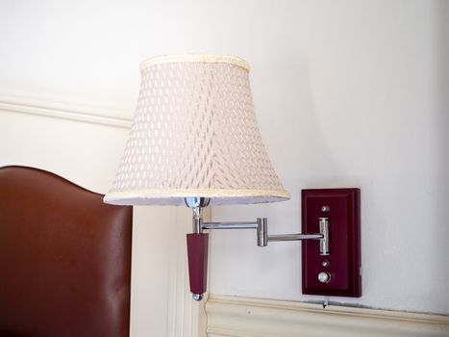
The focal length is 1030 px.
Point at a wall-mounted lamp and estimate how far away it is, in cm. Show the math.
Location: (200, 149)
Endpoints: (165, 57), (204, 290)
Size in the image = sqrt((204 - 165)^2 + (290 - 57)^2) = 236 px
Physical size: about 36.3 cm
Distance = focal length * physical size / size in the image = 1030 * 36.3 / 236 = 158.4 cm
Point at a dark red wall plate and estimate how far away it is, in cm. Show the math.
Location: (337, 243)
Endpoints: (331, 189), (333, 295)
Size in the image = sqrt((333 - 331)^2 + (295 - 189)^2) = 106 px
Physical size: about 18.7 cm
Distance = focal length * physical size / size in the image = 1030 * 18.7 / 106 = 181.7 cm
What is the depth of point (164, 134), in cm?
157.5
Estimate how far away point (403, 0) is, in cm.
180.5
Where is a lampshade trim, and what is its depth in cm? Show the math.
Location: (195, 193)
Endpoints: (105, 196), (289, 194)
Size in the image = sqrt((289 - 105)^2 + (196 - 194)^2) = 184 px
Physical size: about 27.5 cm
Distance = focal length * physical size / size in the image = 1030 * 27.5 / 184 = 153.9 cm
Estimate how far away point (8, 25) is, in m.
2.102
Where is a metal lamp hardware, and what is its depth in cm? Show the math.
Location: (257, 226)
Endpoints: (192, 220), (328, 240)
Size in the image = sqrt((328 - 192)^2 + (240 - 220)^2) = 137 px
Physical size: about 23.5 cm
Distance = focal length * physical size / size in the image = 1030 * 23.5 / 137 = 176.7 cm
